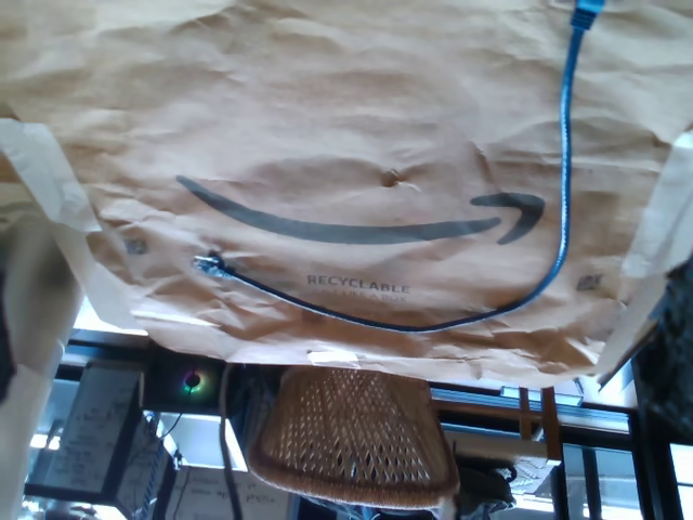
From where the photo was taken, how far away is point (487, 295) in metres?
0.563

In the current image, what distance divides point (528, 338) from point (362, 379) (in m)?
1.107

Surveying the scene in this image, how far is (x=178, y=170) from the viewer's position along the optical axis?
0.483 meters

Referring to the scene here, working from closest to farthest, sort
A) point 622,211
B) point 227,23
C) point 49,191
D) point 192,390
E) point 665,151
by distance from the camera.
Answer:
1. point 227,23
2. point 665,151
3. point 622,211
4. point 49,191
5. point 192,390

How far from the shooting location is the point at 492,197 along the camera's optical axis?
1.559ft

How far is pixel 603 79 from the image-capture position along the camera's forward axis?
1.251 ft

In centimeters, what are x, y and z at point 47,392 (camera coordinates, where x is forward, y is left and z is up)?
(62.0, 27.7, -12.0)

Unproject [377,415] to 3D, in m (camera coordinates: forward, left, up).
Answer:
(1.603, -0.081, -0.367)

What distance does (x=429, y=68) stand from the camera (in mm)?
386

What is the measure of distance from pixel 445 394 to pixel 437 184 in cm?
220.9

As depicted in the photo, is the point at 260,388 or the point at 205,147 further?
the point at 260,388

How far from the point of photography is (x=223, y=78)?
1.319 feet

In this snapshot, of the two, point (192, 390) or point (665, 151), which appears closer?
point (665, 151)

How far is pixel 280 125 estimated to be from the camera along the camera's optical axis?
17.02 inches

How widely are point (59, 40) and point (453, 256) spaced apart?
0.317m

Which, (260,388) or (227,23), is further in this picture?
(260,388)

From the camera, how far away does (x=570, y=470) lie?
2642 millimetres

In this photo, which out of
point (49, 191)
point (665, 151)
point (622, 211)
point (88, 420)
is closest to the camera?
point (665, 151)

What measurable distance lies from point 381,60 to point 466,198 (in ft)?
0.448

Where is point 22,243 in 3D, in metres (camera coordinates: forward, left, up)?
(0.640, 0.309, 0.020)

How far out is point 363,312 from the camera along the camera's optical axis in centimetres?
61.2

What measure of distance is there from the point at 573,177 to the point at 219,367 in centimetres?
148.9

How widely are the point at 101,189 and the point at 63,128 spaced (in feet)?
0.207
